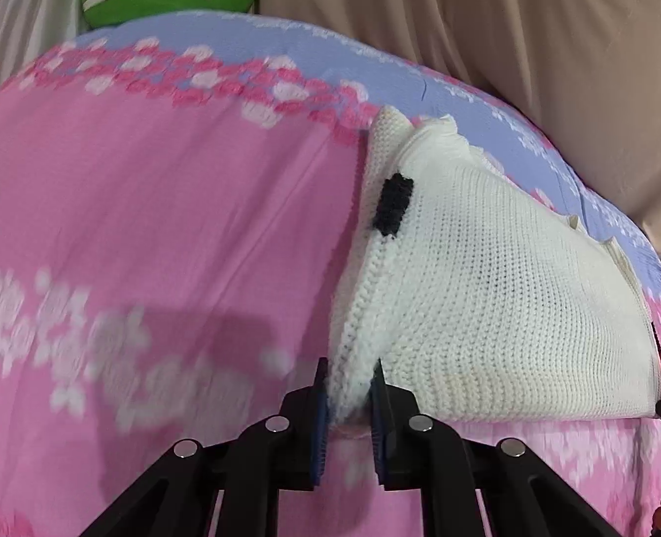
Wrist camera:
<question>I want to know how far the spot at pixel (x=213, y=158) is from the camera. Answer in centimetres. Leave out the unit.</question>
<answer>18.2</answer>
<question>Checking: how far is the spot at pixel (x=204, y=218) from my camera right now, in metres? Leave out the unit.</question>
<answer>0.157</answer>
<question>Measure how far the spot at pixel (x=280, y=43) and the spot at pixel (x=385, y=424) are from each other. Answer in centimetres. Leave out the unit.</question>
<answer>40.2</answer>
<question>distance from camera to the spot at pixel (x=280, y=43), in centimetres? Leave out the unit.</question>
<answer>29.9</answer>
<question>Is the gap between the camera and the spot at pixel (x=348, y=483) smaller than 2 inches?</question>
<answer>No.</answer>
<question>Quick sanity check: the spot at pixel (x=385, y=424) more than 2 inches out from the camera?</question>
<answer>Yes.</answer>
